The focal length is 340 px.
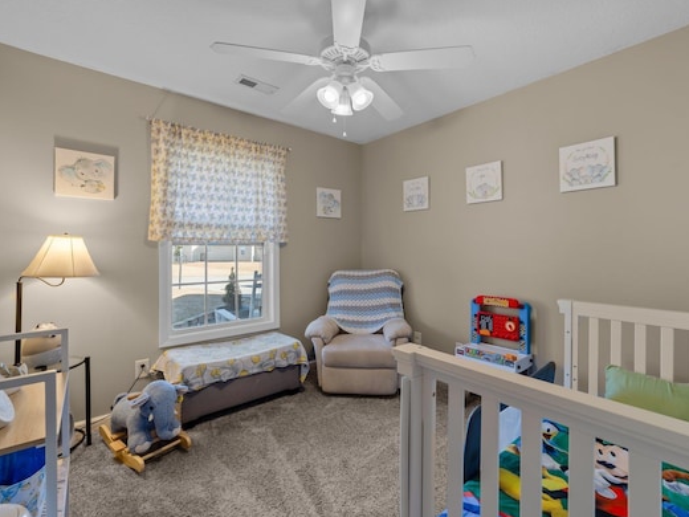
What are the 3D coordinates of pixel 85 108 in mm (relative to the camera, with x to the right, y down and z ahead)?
(-1784, -1044, 2382)

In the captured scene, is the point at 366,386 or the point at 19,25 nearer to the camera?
the point at 19,25

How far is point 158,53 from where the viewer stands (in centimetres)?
216

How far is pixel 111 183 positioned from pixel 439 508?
2.89 meters

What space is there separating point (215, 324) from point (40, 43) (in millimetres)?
2238

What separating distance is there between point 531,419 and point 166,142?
292 cm

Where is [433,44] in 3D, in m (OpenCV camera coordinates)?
(0.54, -1.28, 1.96)

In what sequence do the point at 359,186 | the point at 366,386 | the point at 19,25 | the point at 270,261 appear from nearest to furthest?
the point at 19,25, the point at 366,386, the point at 270,261, the point at 359,186

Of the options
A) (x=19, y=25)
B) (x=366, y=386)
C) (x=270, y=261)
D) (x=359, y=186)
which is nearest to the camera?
(x=19, y=25)

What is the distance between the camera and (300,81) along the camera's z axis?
2.45m

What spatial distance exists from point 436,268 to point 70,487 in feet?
9.51

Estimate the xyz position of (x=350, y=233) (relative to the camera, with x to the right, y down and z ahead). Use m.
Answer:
(0.08, -0.29, 3.92)

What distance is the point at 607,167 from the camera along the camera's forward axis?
2.09m

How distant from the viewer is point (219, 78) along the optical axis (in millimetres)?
2445

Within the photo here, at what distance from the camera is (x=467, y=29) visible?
1823 millimetres

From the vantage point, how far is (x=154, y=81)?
253cm

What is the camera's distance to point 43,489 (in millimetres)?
1148

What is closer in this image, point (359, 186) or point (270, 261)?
point (270, 261)

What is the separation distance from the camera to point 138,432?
2028 mm

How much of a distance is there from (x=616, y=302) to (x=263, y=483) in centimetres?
238

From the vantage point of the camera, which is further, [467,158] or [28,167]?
[467,158]

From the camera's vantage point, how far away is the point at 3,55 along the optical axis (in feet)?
6.90

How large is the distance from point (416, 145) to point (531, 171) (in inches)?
47.0
